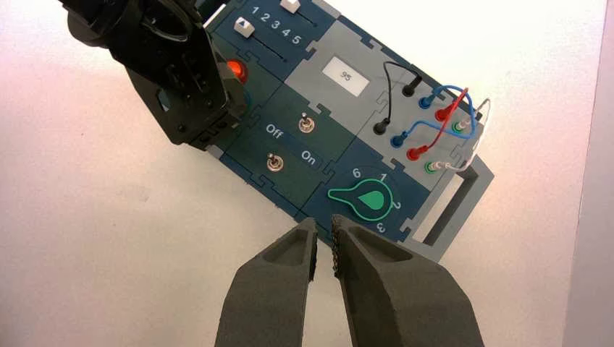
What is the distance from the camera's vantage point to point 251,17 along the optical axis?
348mm

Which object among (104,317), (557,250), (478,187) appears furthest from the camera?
(557,250)

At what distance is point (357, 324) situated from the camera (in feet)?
0.357

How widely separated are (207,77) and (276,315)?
171 mm

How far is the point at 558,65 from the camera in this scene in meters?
0.451

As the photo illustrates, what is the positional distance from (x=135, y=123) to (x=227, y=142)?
17.1 cm

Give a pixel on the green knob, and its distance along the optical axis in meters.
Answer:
[361,199], 0.301 meters

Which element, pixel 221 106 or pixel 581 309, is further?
pixel 581 309

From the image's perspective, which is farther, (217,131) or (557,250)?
(557,250)

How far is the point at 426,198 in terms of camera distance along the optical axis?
0.324 metres

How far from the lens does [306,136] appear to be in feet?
1.083

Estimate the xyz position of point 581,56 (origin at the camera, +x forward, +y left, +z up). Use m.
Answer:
(0.455, -0.415, 0.178)

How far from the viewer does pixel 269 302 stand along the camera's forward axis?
0.070 metres

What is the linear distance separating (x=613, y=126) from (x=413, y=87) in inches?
13.31

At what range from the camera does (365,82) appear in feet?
1.126

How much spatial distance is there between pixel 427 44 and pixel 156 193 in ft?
1.418

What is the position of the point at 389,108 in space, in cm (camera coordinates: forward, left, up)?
(33.3, -9.4, 7.2)

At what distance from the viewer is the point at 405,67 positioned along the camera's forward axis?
1.118ft
